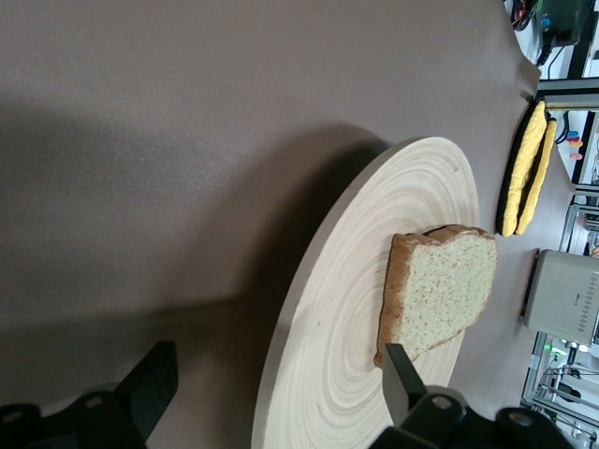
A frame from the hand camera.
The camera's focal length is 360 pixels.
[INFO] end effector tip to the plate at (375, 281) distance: 13.7 centimeters
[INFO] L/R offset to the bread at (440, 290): right by 13.0 centimeters
